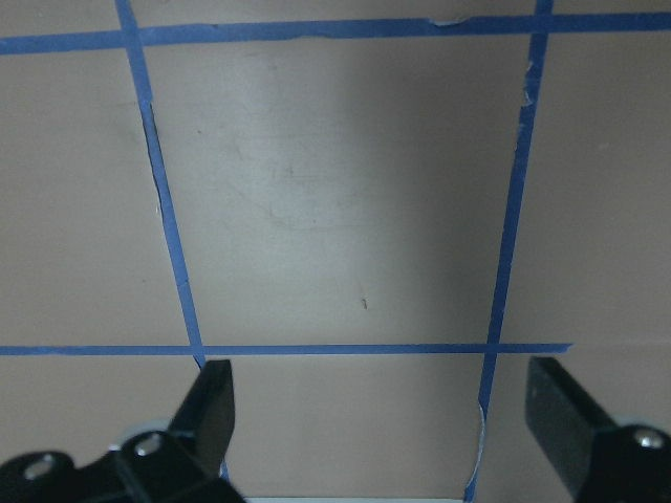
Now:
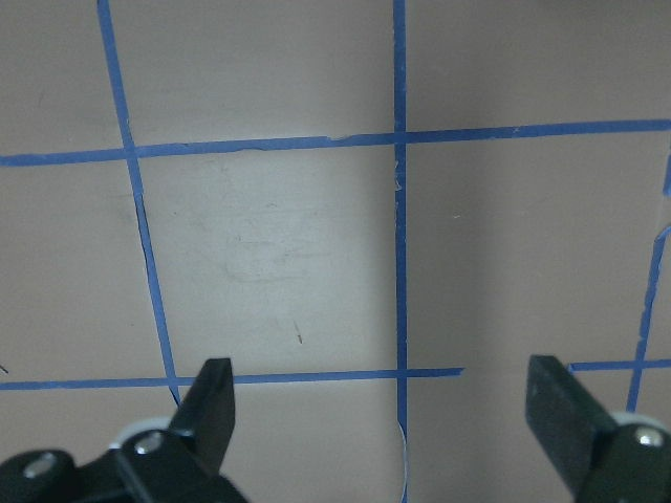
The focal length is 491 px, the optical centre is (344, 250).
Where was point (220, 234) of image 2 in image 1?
[263, 163]
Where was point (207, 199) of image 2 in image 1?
[245, 112]
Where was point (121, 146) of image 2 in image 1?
[117, 26]
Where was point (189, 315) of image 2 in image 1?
[219, 271]
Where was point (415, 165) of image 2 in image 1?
[557, 67]
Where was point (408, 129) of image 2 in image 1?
[555, 10]
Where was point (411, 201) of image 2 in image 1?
[541, 123]
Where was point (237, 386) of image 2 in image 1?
[280, 359]
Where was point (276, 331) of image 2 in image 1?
[333, 294]
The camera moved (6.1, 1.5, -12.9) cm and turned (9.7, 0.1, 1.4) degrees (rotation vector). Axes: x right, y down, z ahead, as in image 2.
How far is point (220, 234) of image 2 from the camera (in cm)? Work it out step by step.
Same point in image 1: (263, 163)
Lens distortion: small
With the camera's turn undone = (263, 163) rotated by (-9.7, -0.1, -1.4) degrees = (262, 249)
Disparity in x = 262 − 220 = 42 px
Pixels from centre = 262 − 344 = -82 px
Depth = (focal length × move right − pixels from centre × move ahead) ÷ disparity = (491 × 6.1 − (-82) × (-12.9)) ÷ 42 = (2995.1 − 1057.8) ÷ 42 = 1937.3 ÷ 42 = 46.1 cm
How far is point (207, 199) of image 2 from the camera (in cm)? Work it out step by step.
Same point in image 1: (245, 112)
Lens distortion: small
With the camera's turn undone = (245, 112) rotated by (-9.7, -0.1, -1.4) degrees = (245, 201)
Disparity in x = 245 − 207 = 38 px
Pixels from centre = 245 − 344 = -99 px
Depth = (focal length × move right − pixels from centre × move ahead) ÷ disparity = (491 × 6.1 − (-99) × (-12.9)) ÷ 38 = (2995.1 − 1277.1) ÷ 38 = 1718 ÷ 38 = 45.2 cm
